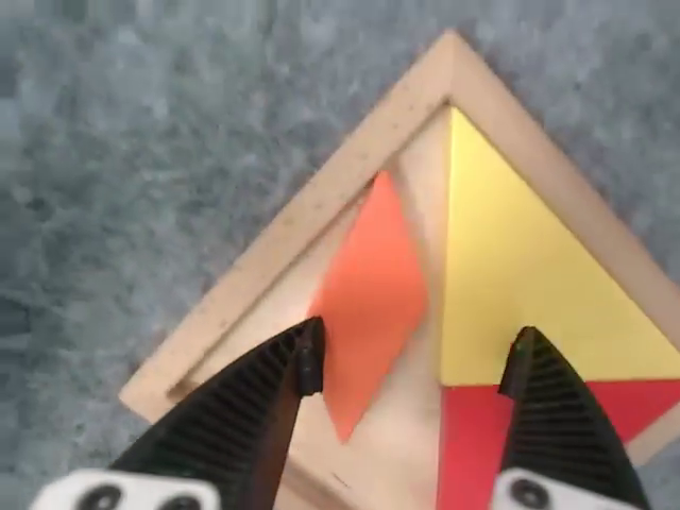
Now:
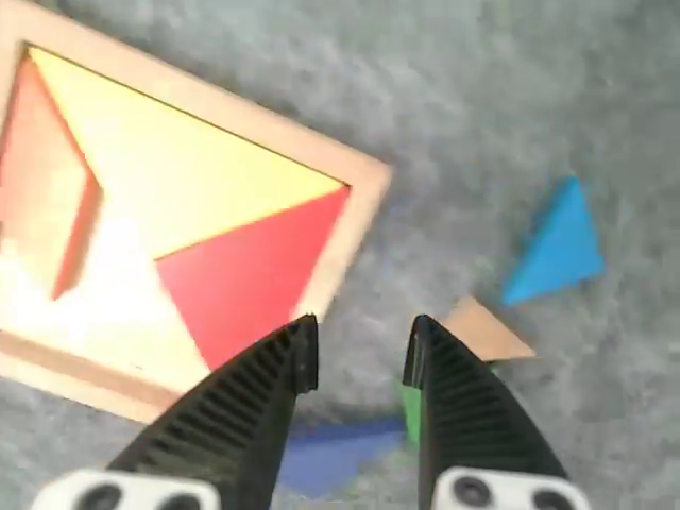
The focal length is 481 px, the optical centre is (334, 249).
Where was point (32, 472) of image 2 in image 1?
out of view
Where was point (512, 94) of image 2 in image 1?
out of view
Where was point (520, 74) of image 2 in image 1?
out of view
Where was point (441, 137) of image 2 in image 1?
out of view
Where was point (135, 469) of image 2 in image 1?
on the gripper
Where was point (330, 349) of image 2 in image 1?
out of view
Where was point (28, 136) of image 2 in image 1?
[376, 199]
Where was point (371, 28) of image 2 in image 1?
out of view
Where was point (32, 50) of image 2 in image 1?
[448, 112]
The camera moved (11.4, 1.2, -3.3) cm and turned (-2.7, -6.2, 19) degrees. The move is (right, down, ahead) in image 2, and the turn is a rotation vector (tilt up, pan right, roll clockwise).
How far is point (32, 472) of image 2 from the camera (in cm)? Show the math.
In image 1: out of view, so can't triangulate
Depth ≈ 20.0 cm
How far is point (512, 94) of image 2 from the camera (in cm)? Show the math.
In image 1: out of view, so can't triangulate
Depth ≈ 15.4 cm
